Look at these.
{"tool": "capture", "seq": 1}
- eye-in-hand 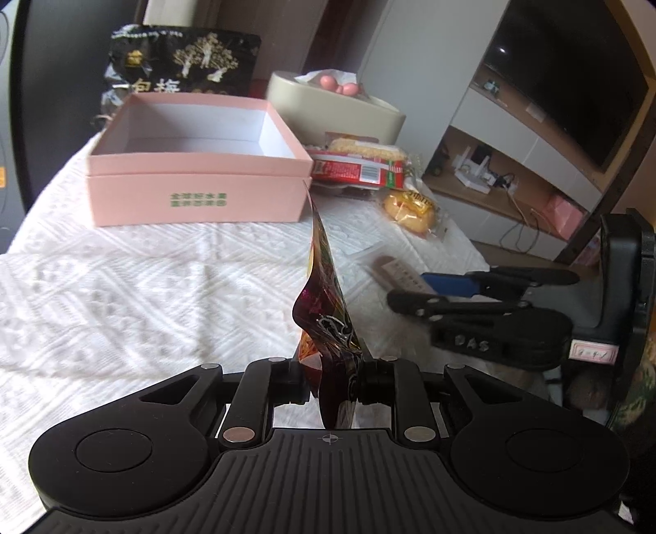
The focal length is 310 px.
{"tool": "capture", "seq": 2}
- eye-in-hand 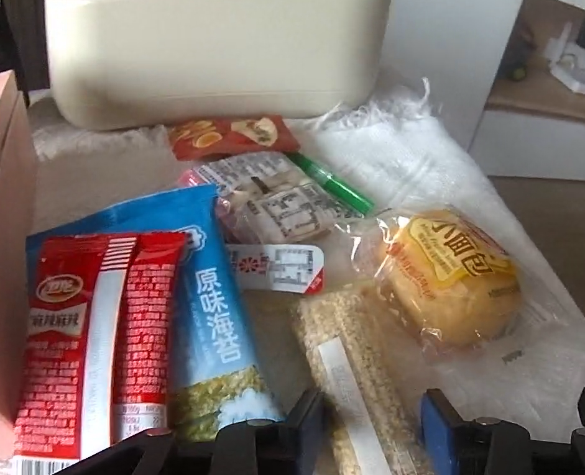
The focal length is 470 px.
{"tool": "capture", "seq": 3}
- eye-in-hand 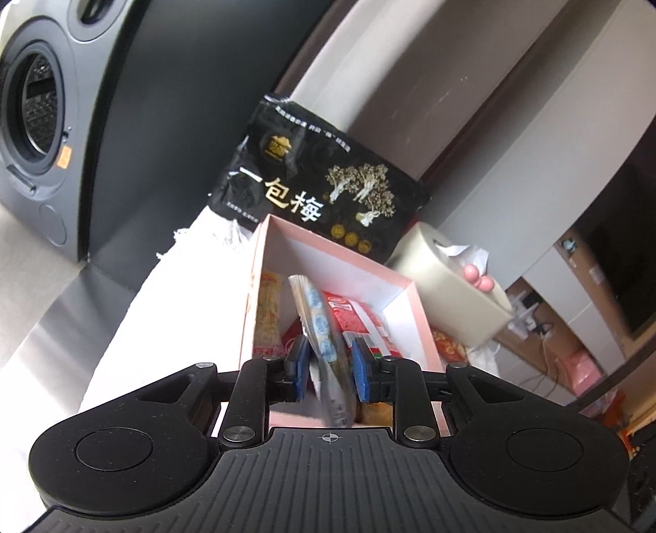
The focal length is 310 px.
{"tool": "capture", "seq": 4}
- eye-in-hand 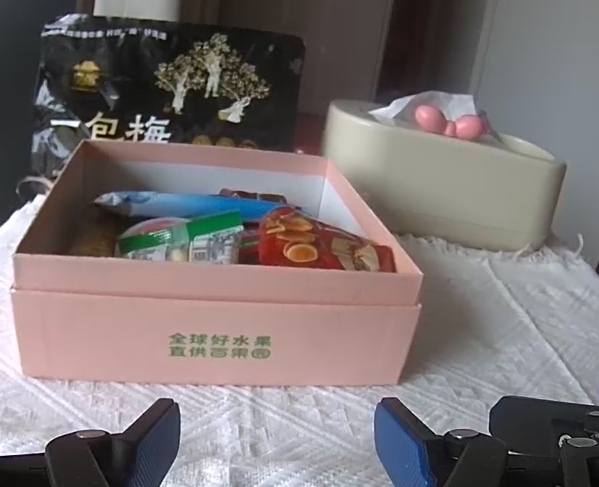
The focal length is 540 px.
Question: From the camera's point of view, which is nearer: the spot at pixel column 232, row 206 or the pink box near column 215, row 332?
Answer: pink box near column 215, row 332

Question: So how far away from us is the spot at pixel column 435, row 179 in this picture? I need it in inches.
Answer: 18.0

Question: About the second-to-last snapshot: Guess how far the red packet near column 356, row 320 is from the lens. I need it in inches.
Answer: 13.0

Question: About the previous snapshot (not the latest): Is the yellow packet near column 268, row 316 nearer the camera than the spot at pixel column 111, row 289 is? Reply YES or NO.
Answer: YES.

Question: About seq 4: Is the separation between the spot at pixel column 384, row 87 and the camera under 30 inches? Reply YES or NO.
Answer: NO.

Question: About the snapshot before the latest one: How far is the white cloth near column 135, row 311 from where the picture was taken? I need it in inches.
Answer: 8.2

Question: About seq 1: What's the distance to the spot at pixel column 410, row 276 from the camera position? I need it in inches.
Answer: 10.8

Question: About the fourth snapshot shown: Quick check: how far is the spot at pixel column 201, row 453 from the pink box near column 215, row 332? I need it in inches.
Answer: 2.2

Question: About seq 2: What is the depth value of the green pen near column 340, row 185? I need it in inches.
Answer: 9.9

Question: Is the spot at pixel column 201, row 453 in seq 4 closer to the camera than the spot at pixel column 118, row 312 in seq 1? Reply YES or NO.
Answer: NO.

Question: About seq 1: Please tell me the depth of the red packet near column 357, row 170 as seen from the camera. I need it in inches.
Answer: 13.3

